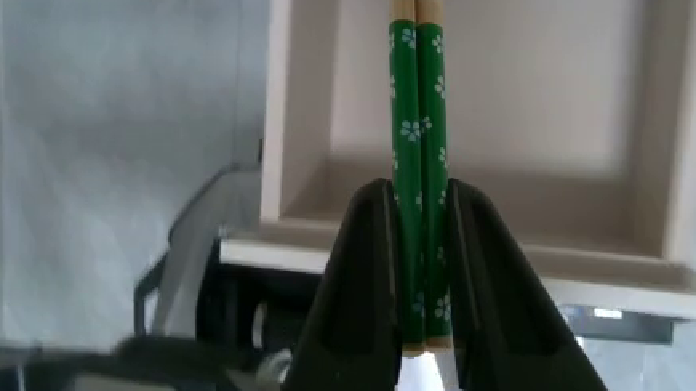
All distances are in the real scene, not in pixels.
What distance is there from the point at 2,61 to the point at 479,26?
1.038 metres

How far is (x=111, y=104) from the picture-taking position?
3.502 ft

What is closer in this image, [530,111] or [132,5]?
[530,111]

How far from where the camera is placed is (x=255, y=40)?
0.958 meters

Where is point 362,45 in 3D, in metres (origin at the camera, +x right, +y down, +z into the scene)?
(0.017, -0.164, 0.577)

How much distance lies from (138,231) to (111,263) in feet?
0.341

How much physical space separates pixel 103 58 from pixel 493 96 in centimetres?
83.9

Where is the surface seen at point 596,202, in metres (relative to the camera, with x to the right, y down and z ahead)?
(0.253, 0.007, 0.516)

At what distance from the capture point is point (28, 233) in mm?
1168

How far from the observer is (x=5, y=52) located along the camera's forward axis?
1118 millimetres

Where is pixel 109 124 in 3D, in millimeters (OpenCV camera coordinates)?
(-474, -142, 1073)

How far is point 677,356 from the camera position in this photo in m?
0.789

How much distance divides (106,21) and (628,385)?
1.157 m

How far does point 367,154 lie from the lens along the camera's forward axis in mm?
585

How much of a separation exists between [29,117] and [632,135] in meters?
1.136

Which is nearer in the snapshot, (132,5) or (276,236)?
(276,236)

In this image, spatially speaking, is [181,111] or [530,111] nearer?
[530,111]

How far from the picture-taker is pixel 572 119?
1.693 ft

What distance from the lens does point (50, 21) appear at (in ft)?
3.562

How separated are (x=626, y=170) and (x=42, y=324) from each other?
1.228 m

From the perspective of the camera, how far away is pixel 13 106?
3.712ft
